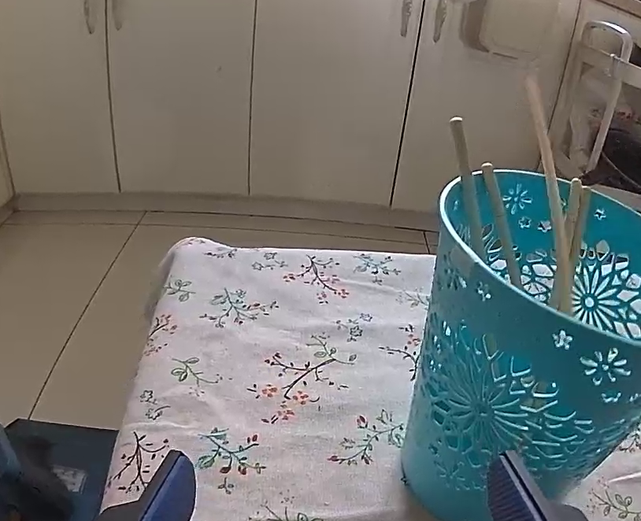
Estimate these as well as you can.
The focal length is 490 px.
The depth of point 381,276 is 41.0 centimetres.
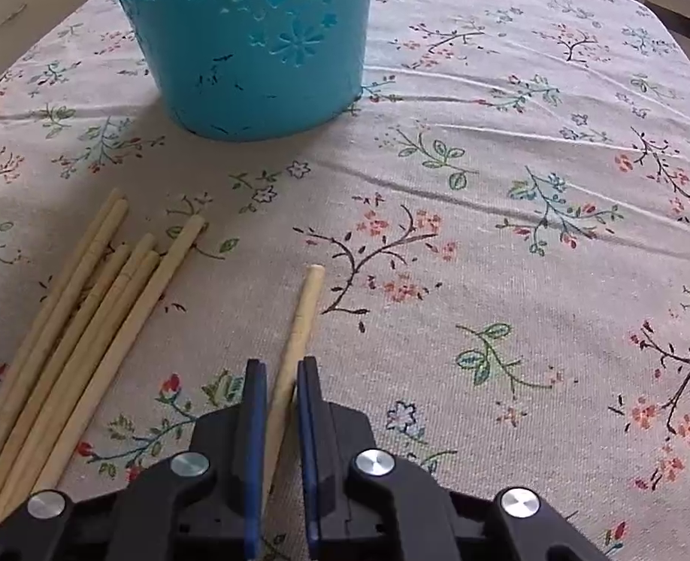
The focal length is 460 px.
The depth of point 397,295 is 14.8 centimetres.
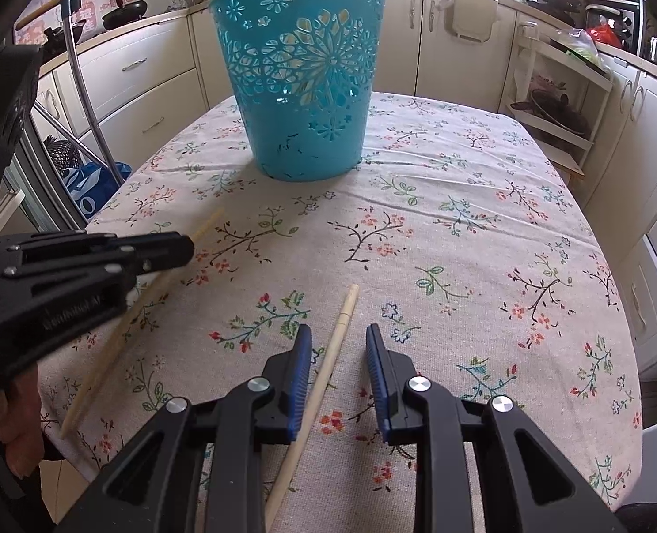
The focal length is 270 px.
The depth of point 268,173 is 21.9 centimetres.
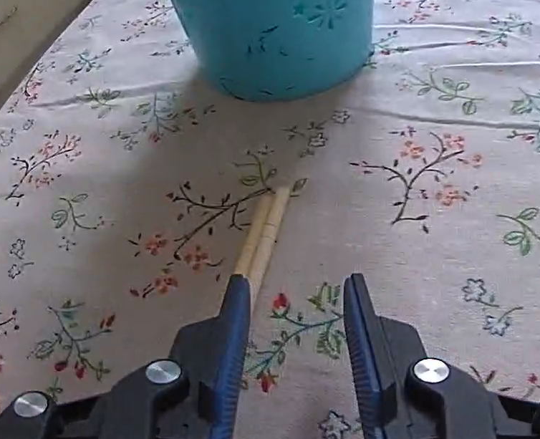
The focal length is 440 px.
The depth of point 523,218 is 15.1 centimetres.
